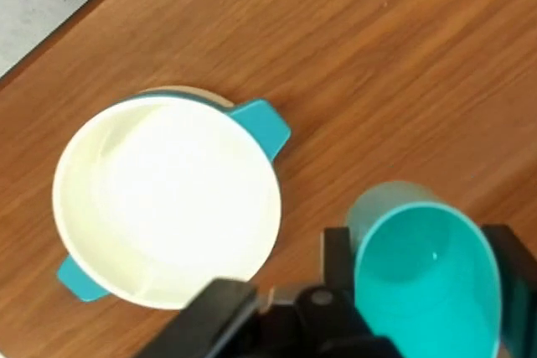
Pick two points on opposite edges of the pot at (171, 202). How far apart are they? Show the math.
True span: about 12.3 cm
Edge pixels: (52, 184), (281, 210)
Apparent span = sqrt((281 - 52)^2 + (210 - 184)^2) = 230 px
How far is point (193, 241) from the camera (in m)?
0.41
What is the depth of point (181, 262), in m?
0.41
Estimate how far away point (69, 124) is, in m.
0.38
